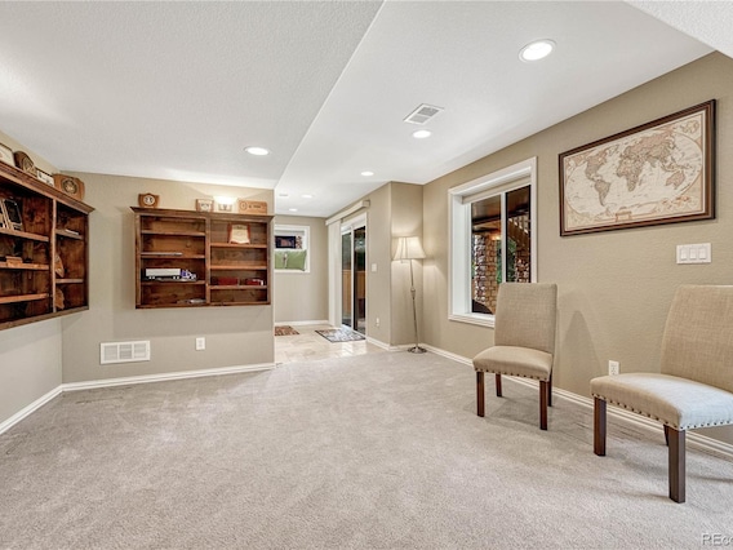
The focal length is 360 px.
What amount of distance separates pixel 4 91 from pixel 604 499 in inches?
147

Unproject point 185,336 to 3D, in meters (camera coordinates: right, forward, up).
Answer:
(-1.90, 3.85, -0.64)

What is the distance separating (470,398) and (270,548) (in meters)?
2.07

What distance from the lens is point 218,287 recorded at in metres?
3.83

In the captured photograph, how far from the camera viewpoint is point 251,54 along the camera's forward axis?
1.72 meters

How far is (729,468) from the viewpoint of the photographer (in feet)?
6.32

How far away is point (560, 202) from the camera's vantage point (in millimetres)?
3047

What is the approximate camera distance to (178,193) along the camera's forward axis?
12.7 feet

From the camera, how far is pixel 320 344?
5.57 meters

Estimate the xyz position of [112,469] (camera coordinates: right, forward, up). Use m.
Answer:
(-1.38, 2.01, -1.06)

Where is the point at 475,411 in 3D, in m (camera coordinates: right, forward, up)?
(0.84, 2.78, -1.04)

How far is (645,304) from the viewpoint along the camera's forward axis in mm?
2454

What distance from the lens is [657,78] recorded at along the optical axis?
2.36 m

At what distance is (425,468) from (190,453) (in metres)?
1.38

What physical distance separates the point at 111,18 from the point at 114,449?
2.28 metres

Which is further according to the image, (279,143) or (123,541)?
(279,143)

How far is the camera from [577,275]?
2927mm

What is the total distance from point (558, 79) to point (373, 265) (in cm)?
360

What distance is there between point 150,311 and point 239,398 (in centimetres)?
142

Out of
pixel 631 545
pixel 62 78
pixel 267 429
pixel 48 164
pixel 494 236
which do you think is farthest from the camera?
pixel 494 236

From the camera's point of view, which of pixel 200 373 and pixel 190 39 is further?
pixel 200 373

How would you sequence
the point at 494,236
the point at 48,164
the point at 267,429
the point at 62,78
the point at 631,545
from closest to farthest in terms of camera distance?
the point at 631,545, the point at 62,78, the point at 267,429, the point at 48,164, the point at 494,236

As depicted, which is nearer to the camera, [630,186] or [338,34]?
[338,34]
